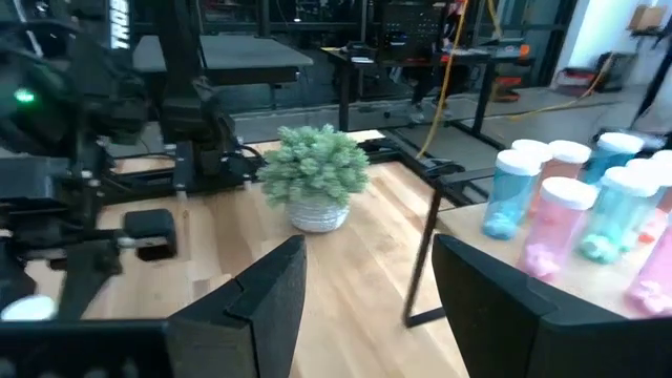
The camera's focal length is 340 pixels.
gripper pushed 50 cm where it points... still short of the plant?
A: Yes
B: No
B: No
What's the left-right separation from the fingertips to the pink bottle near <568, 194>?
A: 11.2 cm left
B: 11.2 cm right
B: 11.2 cm right
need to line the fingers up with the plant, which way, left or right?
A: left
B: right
A: left
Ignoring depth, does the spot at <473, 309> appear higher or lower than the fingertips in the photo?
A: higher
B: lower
B: lower
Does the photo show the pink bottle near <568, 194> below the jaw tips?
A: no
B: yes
A: no
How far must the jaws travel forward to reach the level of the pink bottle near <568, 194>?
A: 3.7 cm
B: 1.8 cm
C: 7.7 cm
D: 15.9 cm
C: 7.7 cm
